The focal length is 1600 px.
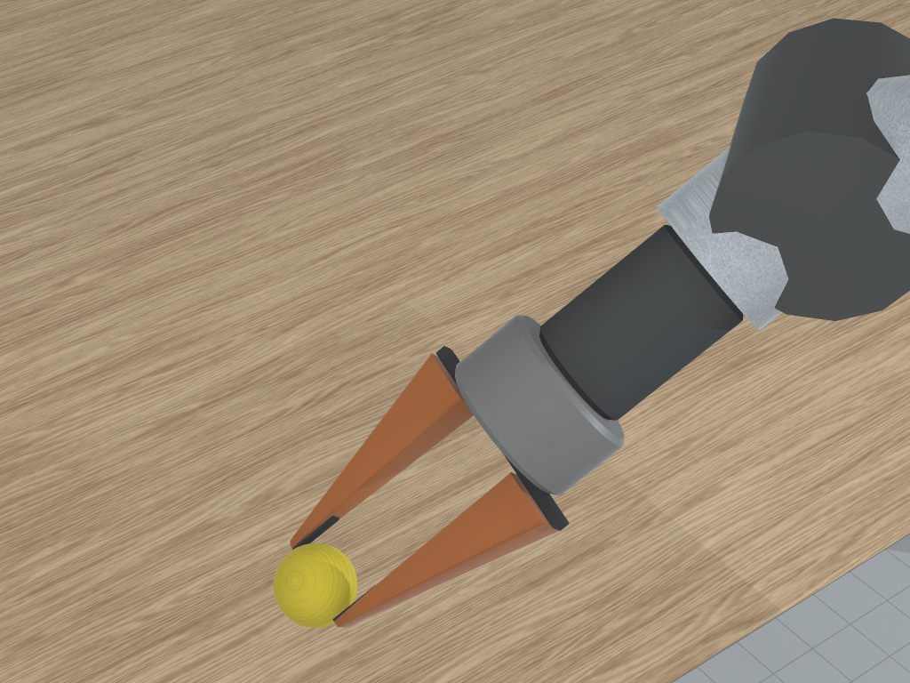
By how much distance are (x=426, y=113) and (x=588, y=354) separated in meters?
2.73

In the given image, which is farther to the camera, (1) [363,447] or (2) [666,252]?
(1) [363,447]

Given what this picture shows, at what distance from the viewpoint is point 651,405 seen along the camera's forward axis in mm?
2601

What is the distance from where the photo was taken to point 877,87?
663 mm

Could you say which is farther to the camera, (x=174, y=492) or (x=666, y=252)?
(x=174, y=492)

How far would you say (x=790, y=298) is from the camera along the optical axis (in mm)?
691

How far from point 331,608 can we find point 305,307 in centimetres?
213.4

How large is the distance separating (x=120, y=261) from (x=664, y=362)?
241.4 cm

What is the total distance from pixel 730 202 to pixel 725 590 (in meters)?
1.68

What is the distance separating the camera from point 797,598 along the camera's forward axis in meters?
2.25

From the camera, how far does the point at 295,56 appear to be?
11.879 feet

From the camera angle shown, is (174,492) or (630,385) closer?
(630,385)

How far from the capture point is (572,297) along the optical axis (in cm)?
284.4

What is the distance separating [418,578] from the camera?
729mm

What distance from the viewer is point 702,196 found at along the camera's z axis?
69.1cm

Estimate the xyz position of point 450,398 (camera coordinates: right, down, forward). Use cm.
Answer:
(-0.2, 2.6, 74.0)

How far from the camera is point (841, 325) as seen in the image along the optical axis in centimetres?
274.3

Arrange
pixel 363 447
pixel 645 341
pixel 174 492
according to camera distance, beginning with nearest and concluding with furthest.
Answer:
1. pixel 645 341
2. pixel 363 447
3. pixel 174 492

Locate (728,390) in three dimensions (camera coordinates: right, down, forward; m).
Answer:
(0.446, 0.081, 2.620)

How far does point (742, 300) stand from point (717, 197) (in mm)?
47

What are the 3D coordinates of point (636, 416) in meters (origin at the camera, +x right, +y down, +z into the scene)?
(0.292, 0.121, 2.580)

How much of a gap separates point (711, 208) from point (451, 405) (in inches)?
6.04

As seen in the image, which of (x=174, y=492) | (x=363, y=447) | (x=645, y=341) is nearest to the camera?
(x=645, y=341)
